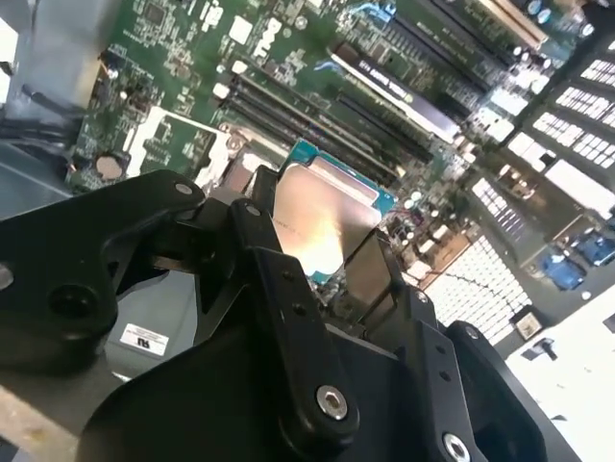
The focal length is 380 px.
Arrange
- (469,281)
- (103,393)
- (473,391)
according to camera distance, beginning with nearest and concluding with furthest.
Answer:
(103,393) < (473,391) < (469,281)

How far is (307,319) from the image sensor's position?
0.077 metres

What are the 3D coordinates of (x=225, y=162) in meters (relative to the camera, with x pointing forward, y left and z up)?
(0.300, 0.064, 0.054)

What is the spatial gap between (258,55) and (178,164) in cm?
10.8

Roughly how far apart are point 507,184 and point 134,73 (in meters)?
0.276

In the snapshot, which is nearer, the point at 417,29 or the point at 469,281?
the point at 417,29

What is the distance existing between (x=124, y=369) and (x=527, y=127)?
33.0 cm

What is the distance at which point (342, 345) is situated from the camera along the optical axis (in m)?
0.084

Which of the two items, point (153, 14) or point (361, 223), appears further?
point (153, 14)

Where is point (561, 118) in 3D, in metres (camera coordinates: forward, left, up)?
(0.256, -0.174, 0.076)

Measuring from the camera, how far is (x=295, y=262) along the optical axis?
0.306 ft

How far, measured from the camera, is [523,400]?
9.0 centimetres

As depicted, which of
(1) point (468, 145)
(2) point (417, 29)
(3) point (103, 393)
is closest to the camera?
(3) point (103, 393)

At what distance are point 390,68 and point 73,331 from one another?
267mm

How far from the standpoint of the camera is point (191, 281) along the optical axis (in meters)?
0.326

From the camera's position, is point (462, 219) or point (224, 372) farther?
point (462, 219)

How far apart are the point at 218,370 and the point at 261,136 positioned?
24.9cm

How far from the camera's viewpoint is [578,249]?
0.215 meters

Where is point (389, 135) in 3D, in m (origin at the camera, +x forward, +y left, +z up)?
(0.286, -0.062, 0.072)

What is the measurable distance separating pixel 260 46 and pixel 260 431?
0.259 meters

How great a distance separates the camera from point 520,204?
0.830ft

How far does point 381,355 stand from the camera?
88 millimetres

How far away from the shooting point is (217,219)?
0.110m
